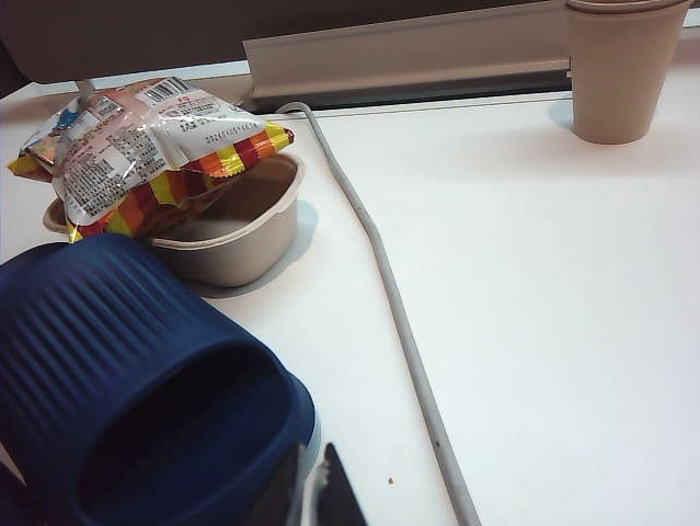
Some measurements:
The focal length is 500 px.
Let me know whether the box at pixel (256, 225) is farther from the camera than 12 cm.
Yes

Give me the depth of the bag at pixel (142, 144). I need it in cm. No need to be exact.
28 cm

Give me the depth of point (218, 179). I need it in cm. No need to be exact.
30 cm

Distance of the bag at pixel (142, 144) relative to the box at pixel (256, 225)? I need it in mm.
75 mm

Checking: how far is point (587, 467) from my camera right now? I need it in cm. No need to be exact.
19 cm

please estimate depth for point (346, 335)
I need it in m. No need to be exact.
0.27 m

